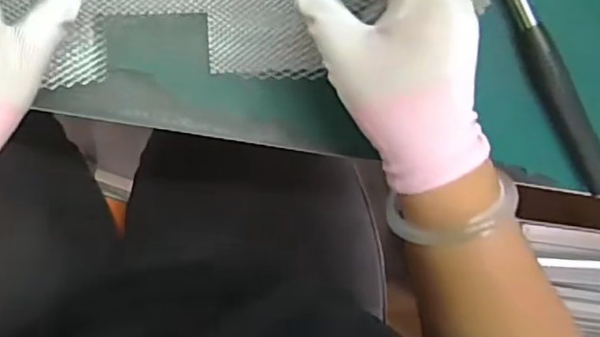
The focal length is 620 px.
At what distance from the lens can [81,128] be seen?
43.05 inches

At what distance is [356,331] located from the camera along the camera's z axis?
1.063 feet

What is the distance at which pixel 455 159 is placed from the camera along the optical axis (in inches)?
14.51

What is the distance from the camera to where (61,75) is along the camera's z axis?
35.7 centimetres

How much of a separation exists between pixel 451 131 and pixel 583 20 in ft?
0.698

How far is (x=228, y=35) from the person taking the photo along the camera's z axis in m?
0.404

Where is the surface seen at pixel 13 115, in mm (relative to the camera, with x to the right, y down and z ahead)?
(-146, -27, 300)

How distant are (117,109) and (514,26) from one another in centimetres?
29.1

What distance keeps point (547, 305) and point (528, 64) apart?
6.73 inches

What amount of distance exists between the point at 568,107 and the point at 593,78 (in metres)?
0.056

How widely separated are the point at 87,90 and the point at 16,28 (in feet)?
0.312

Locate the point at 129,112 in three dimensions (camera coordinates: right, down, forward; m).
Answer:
(-0.113, -0.037, 0.397)

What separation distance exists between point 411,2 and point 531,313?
8.40 inches

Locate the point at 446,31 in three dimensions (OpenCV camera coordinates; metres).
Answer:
(0.075, -0.074, 0.339)

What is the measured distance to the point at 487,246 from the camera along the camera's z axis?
0.401 meters

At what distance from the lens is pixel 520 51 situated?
0.479 metres

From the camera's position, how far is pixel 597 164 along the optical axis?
490 mm

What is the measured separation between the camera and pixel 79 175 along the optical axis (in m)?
0.585
